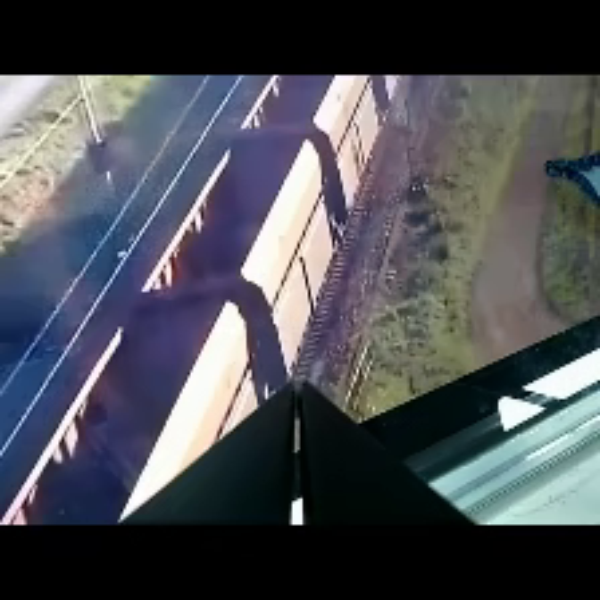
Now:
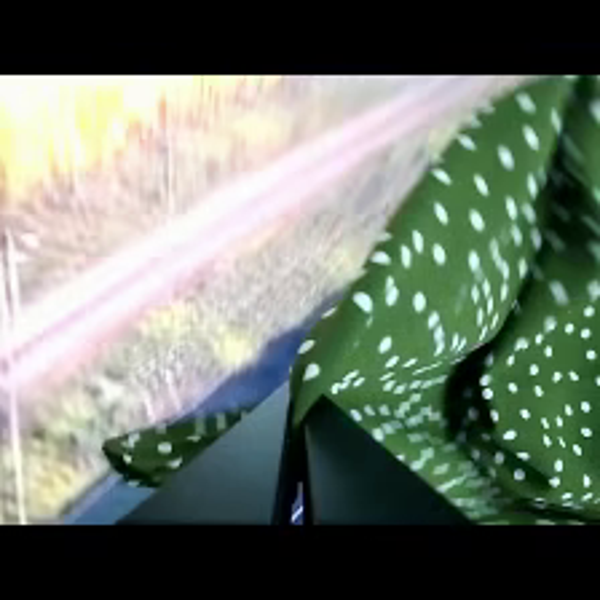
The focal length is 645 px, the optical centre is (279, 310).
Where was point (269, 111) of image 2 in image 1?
out of view
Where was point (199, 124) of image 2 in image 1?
out of view
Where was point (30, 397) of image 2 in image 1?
out of view
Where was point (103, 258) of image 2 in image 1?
out of view
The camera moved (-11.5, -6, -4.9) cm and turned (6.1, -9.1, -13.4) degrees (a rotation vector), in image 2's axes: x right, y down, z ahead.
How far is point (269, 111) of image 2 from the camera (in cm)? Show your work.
In image 1: out of view, so can't triangulate
Estimated depth ≈ 32.6 cm
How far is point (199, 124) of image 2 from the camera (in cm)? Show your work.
In image 1: out of view, so can't triangulate
Estimated depth ≈ 31.6 cm
